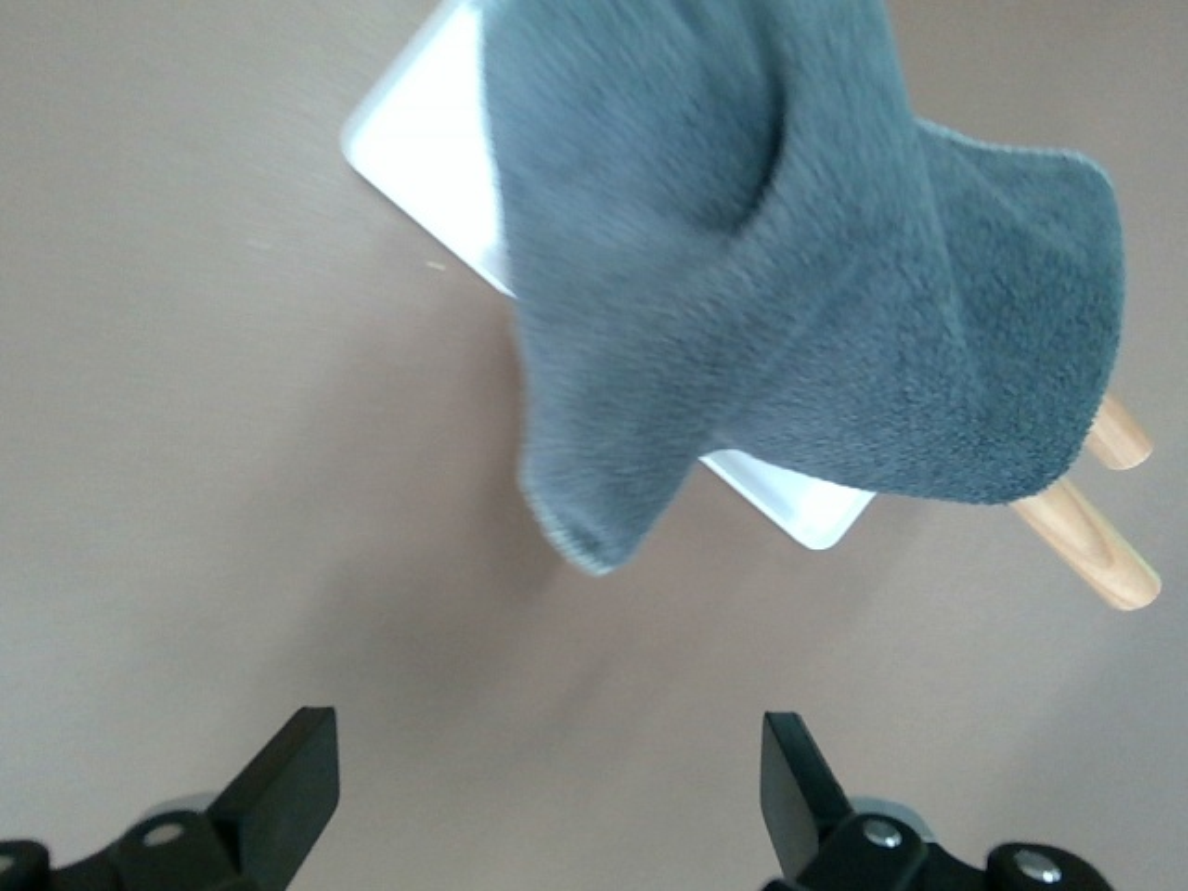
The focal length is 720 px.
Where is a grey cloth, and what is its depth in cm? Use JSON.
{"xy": [769, 264], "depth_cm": 12.4}
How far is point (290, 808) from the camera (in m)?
0.127
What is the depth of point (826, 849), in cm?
10.3
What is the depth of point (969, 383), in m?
0.135
